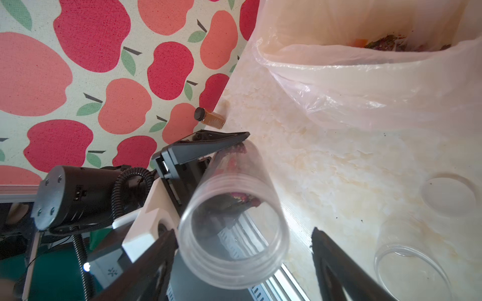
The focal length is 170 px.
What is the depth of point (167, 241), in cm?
9.2
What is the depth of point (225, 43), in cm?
64.6
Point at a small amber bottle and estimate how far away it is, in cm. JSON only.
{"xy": [208, 117], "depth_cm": 58.3}
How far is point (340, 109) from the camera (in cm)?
18.0
